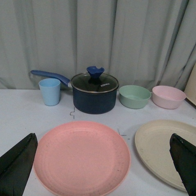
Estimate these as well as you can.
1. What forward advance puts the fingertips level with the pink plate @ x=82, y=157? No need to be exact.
The pink plate @ x=82, y=157: 20 centimeters.
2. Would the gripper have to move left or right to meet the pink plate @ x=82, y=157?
Left, I think.
